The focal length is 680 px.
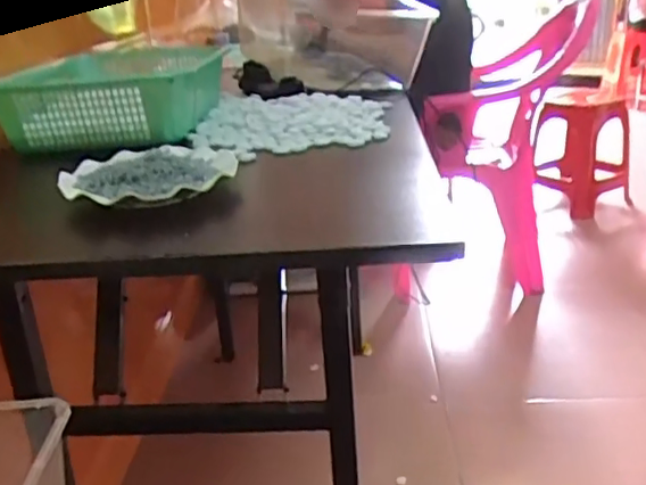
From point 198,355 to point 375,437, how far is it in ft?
1.961

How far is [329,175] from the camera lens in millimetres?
980

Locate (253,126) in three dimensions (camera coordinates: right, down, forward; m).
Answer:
(-0.103, -0.171, 1.010)

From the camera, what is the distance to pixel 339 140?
918 mm

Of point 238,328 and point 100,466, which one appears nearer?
point 100,466

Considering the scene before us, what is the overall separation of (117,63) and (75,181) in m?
0.621

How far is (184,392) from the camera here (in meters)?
1.871

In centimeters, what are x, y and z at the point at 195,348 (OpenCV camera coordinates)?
(-34.3, 28.6, 183.6)

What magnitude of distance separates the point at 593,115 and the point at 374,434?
1.831m

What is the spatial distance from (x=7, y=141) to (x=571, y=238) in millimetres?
2123

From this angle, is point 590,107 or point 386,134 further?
point 590,107

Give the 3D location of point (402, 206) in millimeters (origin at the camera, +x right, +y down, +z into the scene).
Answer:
(153, -69, 1310)

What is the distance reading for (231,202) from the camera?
71.5 centimetres

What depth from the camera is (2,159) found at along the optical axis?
38.12 inches

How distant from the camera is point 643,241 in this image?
262.5cm

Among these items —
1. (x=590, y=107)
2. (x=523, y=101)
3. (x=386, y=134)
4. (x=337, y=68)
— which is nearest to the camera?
(x=386, y=134)

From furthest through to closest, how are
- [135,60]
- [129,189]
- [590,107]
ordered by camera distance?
[590,107], [135,60], [129,189]

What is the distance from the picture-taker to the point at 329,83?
1506 mm

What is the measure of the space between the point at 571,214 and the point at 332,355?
7.226 feet

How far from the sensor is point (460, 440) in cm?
148.7

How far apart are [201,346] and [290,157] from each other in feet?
3.447

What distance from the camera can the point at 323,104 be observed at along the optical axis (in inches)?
42.49
